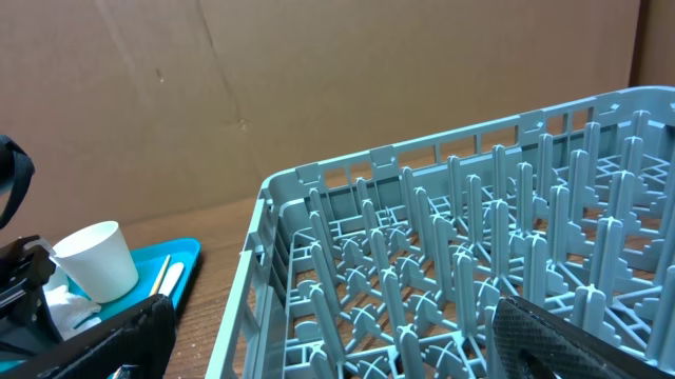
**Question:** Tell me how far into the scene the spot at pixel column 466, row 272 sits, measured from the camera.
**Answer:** 9.1 in.

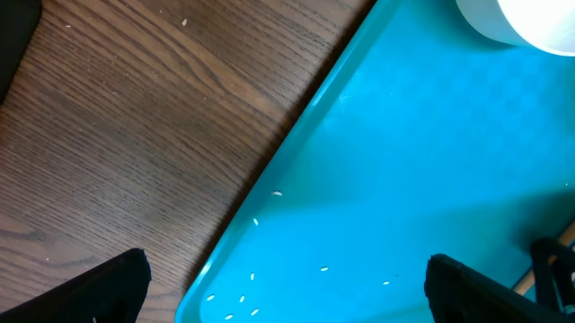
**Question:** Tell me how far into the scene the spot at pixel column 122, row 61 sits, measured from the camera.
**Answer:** 6.6 in.

